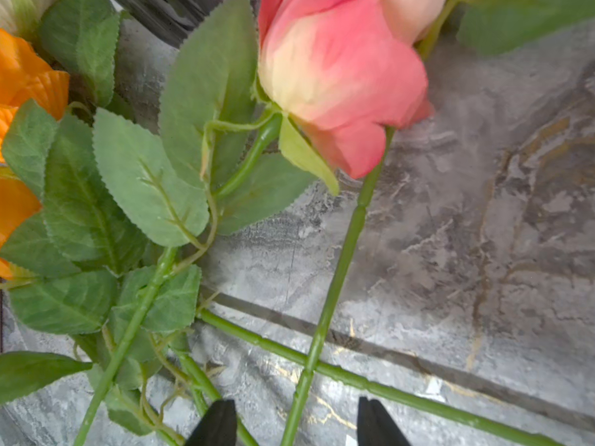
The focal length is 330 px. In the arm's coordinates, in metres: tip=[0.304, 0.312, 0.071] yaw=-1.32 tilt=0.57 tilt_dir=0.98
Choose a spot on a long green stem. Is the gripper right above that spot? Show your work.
Long green stem: pixel (454, 413)
Spot straight below the gripper: (354, 339)
Error right in the image ≈ 0.043 m
Error up in the image ≈ -0.022 m
Image right, in the arm's axes = (cos(yaw), sin(yaw)) = (cos(-1.32), sin(-1.32)) = (0.248, -0.969)
Image up, in the arm's axes = (-sin(yaw), cos(yaw)) = (0.969, 0.248)
Move = error right · image right + error up · image up = 0.043 · (0.248, -0.969) + (-0.022) · (0.969, 0.248) = (-0.011, -0.047) m
Target = tip + move = (0.304, 0.312) + (-0.011, -0.047) = (0.293, 0.265) m
Length of the move = √((-0.011)² + (-0.047)²) = 0.048 m
Lined up (within 0.02 m)? 0.048 ≥ 0.02, so no
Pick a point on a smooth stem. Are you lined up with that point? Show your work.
Smooth stem: pixel (168, 257)
Spot straight below the gripper: (354, 339)
Error right in the image ≈ -0.072 m
Error up in the image ≈ 0.036 m
Image right, in the arm's axes = (cos(yaw), sin(yaw)) = (cos(-1.32), sin(-1.32)) = (0.248, -0.969)
Image up, in the arm's axes = (-sin(yaw), cos(yaw)) = (0.969, 0.248)
Move = error right · image right + error up · image up = -0.072 · (0.248, -0.969) + 0.036 · (0.969, 0.248) = (0.017, 0.079) m
Target = tip + move = (0.304, 0.312) + (0.017, 0.079) = (0.321, 0.391) m
Length of the move = √(0.017² + 0.079²) = 0.081 m
Lined up (within 0.02 m)? 0.081 ≥ 0.02, so no
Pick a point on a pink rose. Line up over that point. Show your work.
Pink rose: pixel (345, 13)
Spot straight below the gripper: (354, 339)
Error right in the image ≈ 0.010 m, ignoring height (the point only appears left of the landing spot because of the viewpoint)
Error up in the image ≈ 0.106 m
Image right, in the arm's axes = (cos(yaw), sin(yaw)) = (cos(-1.32), sin(-1.32)) = (0.248, -0.969)
Image up, in the arm's axes = (-sin(yaw), cos(yaw)) = (0.969, 0.248)
Move = error right · image right + error up · image up = 0.010 · (0.248, -0.969) + 0.106 · (0.969, 0.248) = (0.105, 0.017) m
Target = tip + move = (0.304, 0.312) + (0.105, 0.017) = (0.409, 0.329) m
Length of the move = √(0.105² + 0.017²) = 0.106 m
Already lined up (within 0.02 m)? 0.106 ≥ 0.02, so no
